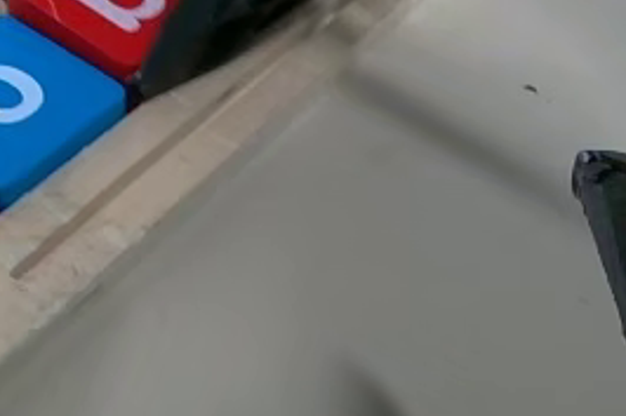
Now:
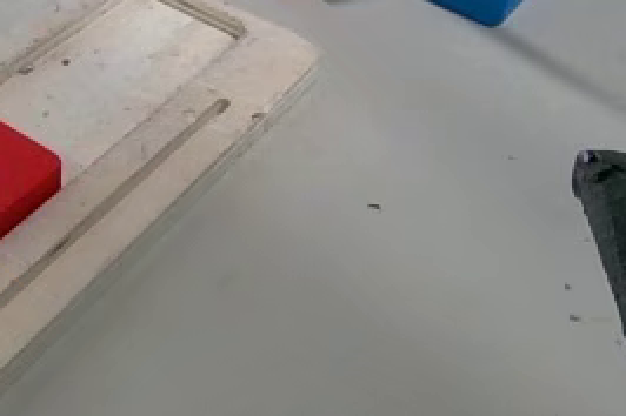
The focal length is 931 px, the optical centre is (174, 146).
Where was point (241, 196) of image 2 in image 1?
[402, 58]
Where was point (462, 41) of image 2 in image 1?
out of view
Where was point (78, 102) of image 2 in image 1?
out of view
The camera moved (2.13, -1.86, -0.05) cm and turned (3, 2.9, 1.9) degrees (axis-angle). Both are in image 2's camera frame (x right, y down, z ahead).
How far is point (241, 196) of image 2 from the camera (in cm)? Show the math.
In image 1: (402, 58)
Lens distortion: small
Without the rotation = (402, 58) rotated by (-3, -2.9, -1.9) degrees = (350, 101)
Shift in x = 350 - 241 = 109 px
Pixels from centre = 350 - 174 = 176 px
Depth = (focal length * move right - pixels from centre * move ahead) / shift = (931 * 2.13 - 176 * (-0.05)) / 109 = (1983.03 - (-8.8)) / 109 = 1991.83 / 109 = 18.3 cm
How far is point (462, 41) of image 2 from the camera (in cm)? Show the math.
In image 1: out of view, so can't triangulate
Depth ~ 23.4 cm
